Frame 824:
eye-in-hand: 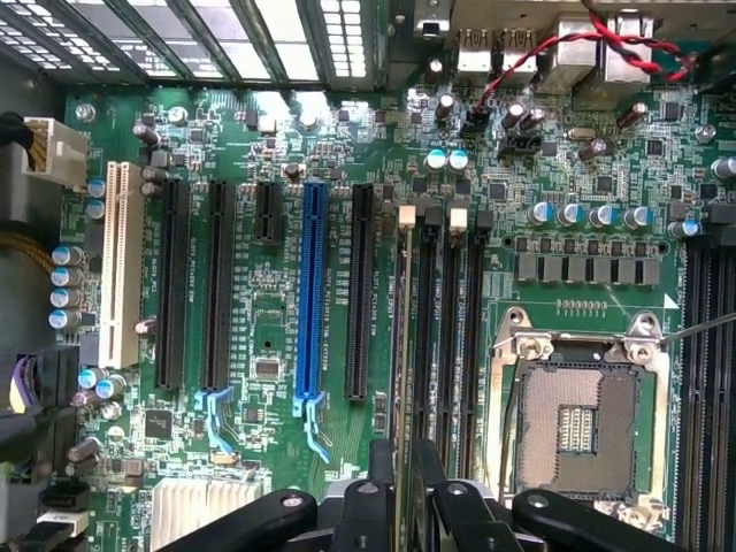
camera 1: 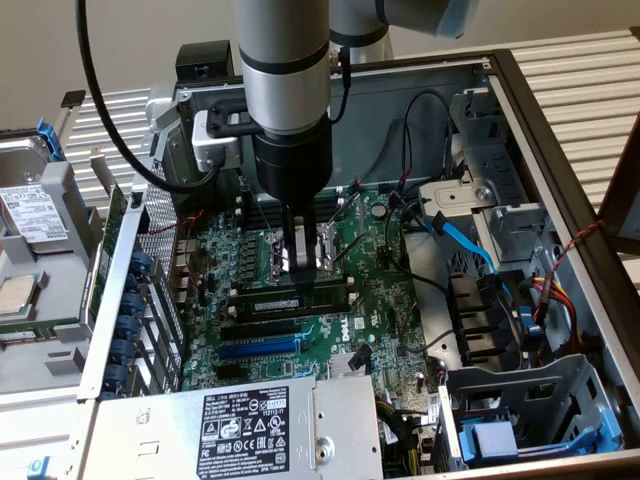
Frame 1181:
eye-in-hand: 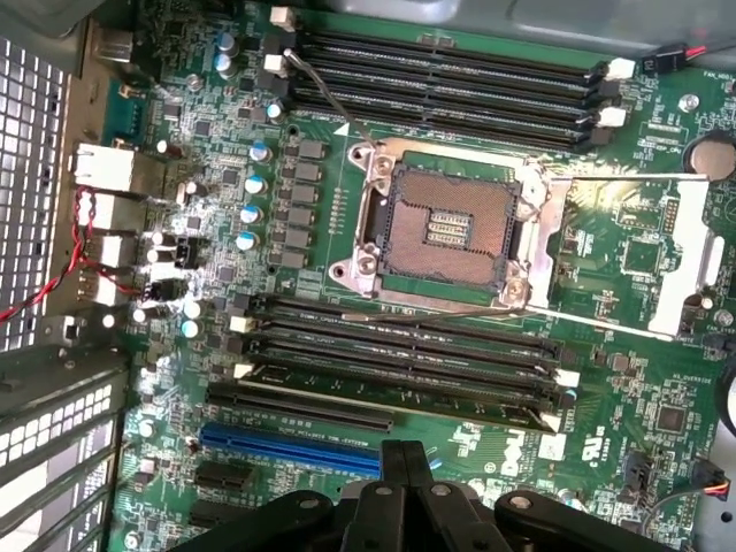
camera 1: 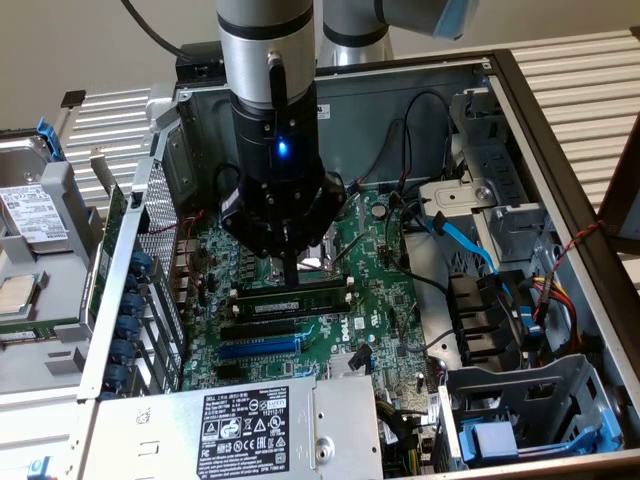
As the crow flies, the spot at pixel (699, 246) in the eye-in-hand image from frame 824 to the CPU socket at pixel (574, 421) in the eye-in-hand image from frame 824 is 90 mm.
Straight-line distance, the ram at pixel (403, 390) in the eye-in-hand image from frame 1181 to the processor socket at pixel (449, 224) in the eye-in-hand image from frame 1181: 80 mm.
